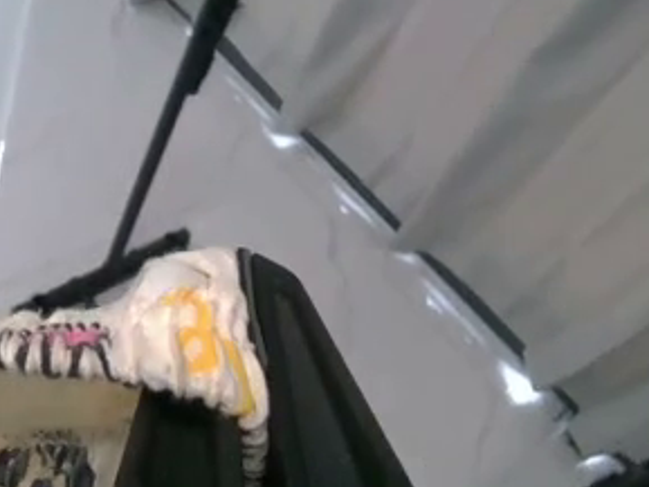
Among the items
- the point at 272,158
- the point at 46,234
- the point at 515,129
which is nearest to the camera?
the point at 46,234

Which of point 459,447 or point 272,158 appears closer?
point 459,447

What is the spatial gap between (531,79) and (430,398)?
62.8 cm

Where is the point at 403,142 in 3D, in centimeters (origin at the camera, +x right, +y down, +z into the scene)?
(16.2, -22.0, 169.0)

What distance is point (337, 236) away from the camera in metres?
1.657

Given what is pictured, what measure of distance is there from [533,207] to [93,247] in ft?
2.888

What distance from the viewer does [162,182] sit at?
1515 mm

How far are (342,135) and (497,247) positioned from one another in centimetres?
43.2

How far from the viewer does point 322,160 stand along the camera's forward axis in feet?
5.840

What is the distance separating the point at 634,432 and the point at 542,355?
218 millimetres

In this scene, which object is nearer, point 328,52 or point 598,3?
point 598,3

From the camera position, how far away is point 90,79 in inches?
63.19

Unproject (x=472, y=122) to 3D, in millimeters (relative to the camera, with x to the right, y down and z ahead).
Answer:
(287, -241, 1577)

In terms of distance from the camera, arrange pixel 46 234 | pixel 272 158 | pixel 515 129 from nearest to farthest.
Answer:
pixel 46 234 → pixel 515 129 → pixel 272 158

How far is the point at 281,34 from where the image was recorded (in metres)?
1.784

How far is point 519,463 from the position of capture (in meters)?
1.485

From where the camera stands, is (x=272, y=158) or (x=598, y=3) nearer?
(x=598, y=3)

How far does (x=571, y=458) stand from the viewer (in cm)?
155.6

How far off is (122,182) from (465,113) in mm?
715

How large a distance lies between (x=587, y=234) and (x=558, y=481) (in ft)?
1.590

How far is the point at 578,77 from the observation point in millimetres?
1431

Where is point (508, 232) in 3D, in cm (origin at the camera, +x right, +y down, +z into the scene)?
(36.9, -1.9, 161.8)

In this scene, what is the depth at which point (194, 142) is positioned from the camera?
164.1 cm
